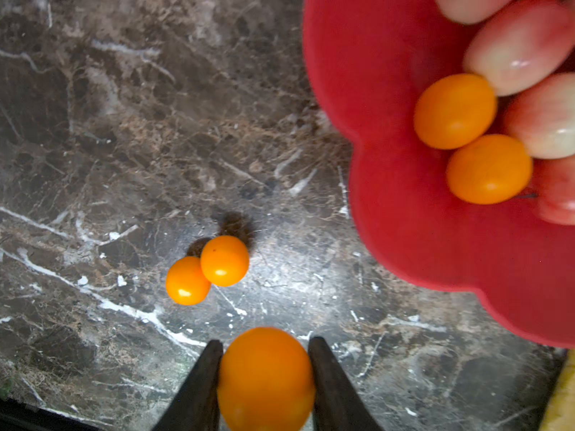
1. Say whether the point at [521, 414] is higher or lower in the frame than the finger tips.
Lower
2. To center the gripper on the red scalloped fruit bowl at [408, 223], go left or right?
Right
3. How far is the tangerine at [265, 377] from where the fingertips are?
About 22mm
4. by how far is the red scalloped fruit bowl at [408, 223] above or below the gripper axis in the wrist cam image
Up by 28mm
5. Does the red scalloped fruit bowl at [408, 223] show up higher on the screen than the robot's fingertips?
Yes
